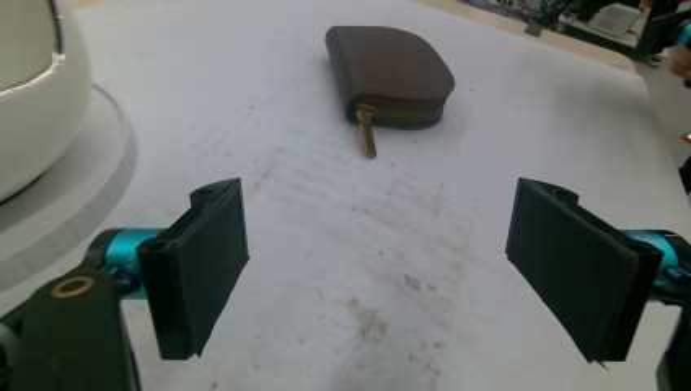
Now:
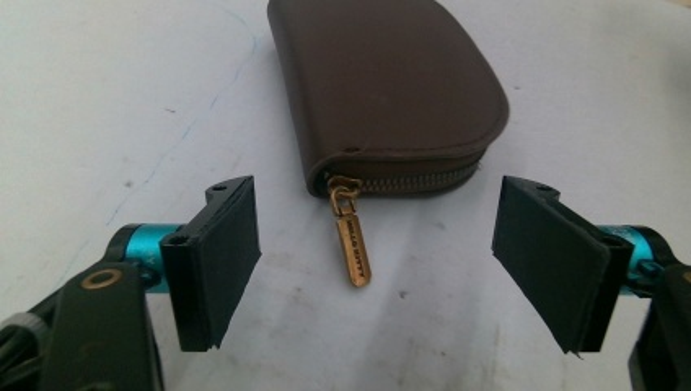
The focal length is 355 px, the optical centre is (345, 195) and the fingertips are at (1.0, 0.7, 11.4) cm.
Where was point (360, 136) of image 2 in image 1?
[374, 84]
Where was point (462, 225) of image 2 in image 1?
[428, 144]
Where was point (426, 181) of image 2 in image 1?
[410, 114]
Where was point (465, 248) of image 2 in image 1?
[429, 159]
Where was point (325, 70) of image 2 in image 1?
[357, 59]
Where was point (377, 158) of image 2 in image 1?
[383, 95]
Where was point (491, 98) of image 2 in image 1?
[445, 76]
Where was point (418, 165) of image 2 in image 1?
[404, 103]
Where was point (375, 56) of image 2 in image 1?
[384, 55]
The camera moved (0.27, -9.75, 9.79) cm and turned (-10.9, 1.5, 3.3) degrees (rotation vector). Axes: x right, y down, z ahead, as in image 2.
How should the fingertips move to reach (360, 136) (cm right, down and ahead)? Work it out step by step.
Match in image 1: (374, 84)
Lens distortion: small
Without the rotation = (374, 84) rotated by (10.9, -1.5, -3.3) degrees = (358, 3)
Parallax in y = 3 - 136 = -133 px
Pixels from centre = 3 - 195 = -192 px
Depth = (focal length × move down - pixels from centre × move ahead) / parallax = (355 × (-9.75) - (-192) × 9.79) / (-133) = (-3461.25 - (-1879.68)) / (-133) = -1581.57 / (-133) = 11.9 cm
Right of the camera = (x - centre x) × depth / focal length = (360 - 345) × 11.9 / 355 = 0.5 cm
Down from the camera = (y - centre y) × depth / focal length = (136 - 195) × 11.9 / 355 = -2.0 cm
Offset = (right, down, depth) - fingertips = (0.5, -2.0, 11.9) - (1.0, 0.7, 11.4) = (-0.5, -2.7, 0.5) cm
Between the fingers? no
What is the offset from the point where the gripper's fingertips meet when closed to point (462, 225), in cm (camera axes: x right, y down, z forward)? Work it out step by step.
Match in image 1: (428, 144)
Lens distortion: small
Without the rotation = (428, 144) rotated by (10.9, -1.5, -3.3) degrees = (417, 68)
Parallax in y = 68 - 225 = -157 px
Pixels from centre = 68 - 195 = -127 px
Depth = (focal length × move down - pixels from centre × move ahead) / parallax = (355 × (-9.75) - (-127) × 9.79) / (-157) = (-3461.25 - (-1243.33)) / (-157) = -2217.92 / (-157) = 14.1 cm
Right of the camera = (x - centre x) × depth / focal length = (462 - 345) × 14.1 / 355 = 4.6 cm
Down from the camera = (y - centre y) × depth / focal length = (225 - 195) × 14.1 / 355 = 1.2 cm
Offset = (right, down, depth) - fingertips = (4.6, 1.2, 14.1) - (1.0, 0.7, 11.4) = (3.6, 0.5, 2.7) cm
Between the fingers? no
